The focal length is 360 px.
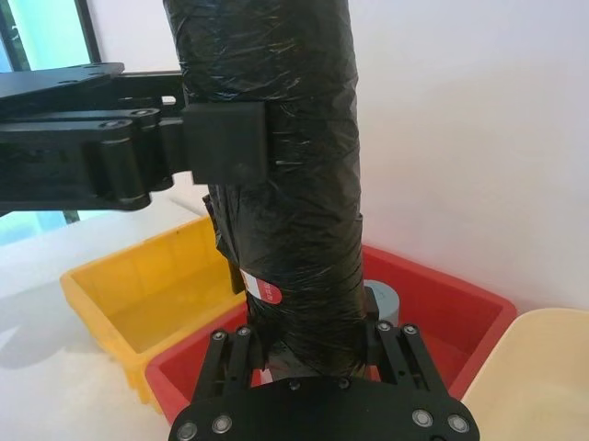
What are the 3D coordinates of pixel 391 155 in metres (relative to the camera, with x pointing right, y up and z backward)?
(0.096, 0.065, -0.364)

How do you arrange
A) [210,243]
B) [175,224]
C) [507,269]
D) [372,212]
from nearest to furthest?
[507,269]
[372,212]
[210,243]
[175,224]

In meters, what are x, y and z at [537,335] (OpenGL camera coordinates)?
(0.191, -0.092, -0.284)

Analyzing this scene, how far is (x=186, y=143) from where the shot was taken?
9.6 centimetres

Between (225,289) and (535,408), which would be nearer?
(535,408)

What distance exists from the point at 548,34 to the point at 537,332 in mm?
219

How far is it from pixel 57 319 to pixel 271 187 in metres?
0.44

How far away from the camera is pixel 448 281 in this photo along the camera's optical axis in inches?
13.47

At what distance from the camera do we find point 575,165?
0.822 ft

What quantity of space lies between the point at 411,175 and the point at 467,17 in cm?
13.9

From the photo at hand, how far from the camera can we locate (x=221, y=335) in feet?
0.48

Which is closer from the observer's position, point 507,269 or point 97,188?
point 97,188

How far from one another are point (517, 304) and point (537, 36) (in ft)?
0.71

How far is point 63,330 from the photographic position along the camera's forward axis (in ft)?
1.33

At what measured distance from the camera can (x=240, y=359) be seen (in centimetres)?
13.2

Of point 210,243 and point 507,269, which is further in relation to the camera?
point 210,243

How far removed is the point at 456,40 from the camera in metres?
0.28

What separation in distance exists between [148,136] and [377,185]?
328mm

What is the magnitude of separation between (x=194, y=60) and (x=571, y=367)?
1.135 ft

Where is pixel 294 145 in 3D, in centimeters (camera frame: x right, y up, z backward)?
(0.0, 2.0, -9.9)

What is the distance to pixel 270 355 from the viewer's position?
5.80 inches

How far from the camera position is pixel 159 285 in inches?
18.05

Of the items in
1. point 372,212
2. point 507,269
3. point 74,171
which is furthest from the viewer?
point 372,212
